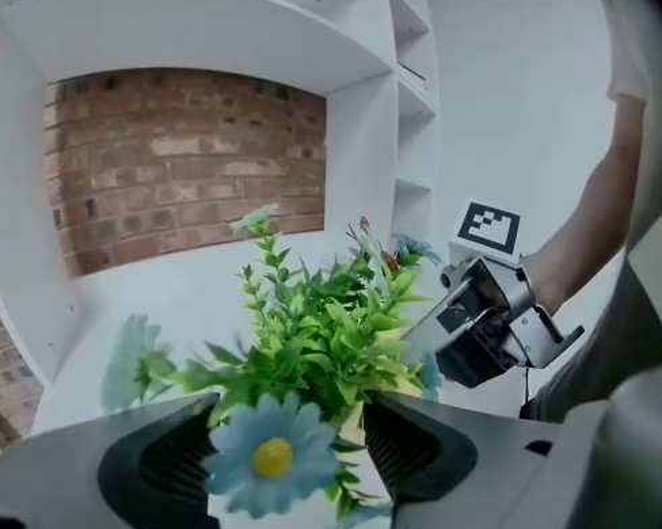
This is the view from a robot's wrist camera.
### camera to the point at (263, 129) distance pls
~532 mm

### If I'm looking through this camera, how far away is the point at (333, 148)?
~593 mm

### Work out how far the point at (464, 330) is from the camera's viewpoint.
~155 mm

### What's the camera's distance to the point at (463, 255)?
~187 mm

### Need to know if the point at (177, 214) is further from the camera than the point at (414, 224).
nope

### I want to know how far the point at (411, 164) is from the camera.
~708 mm

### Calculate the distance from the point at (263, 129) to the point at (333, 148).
~209 mm

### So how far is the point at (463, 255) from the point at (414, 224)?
~605 mm

